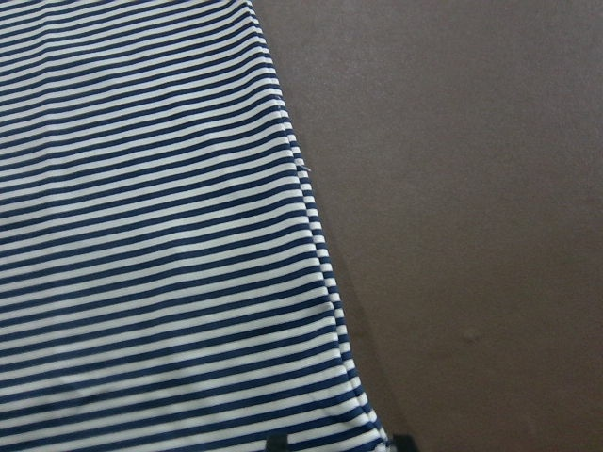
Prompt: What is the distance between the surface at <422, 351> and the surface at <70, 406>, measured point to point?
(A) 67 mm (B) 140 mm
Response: B

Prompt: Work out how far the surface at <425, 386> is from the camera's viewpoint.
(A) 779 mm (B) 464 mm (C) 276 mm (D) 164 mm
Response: D

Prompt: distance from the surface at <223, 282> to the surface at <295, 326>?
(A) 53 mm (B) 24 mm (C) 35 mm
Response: C

